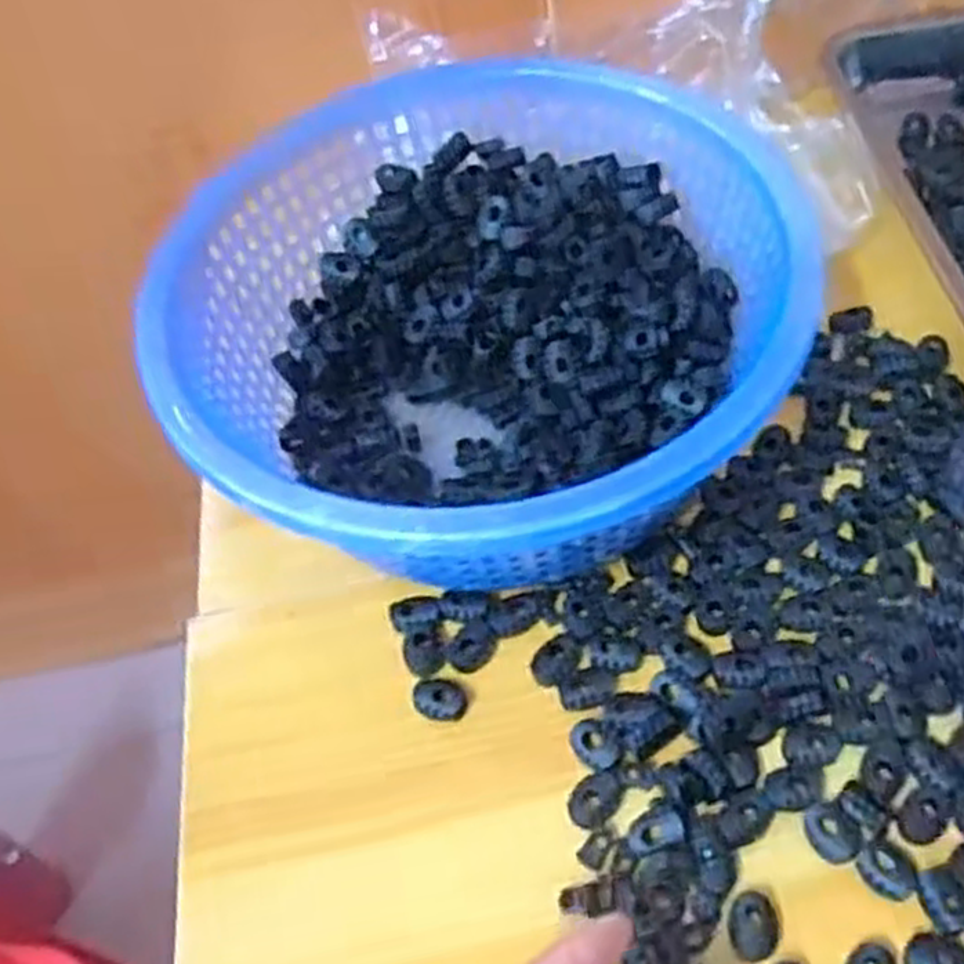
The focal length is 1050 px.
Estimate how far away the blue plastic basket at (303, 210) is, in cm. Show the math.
Edges: (132, 319), (822, 319)
True size ~ 31.3 cm
Size in the image = 822 - 132 = 690 px
Depth = focal length * true size / size in the image = 1050 * 31.3 / 690 = 47.6 cm
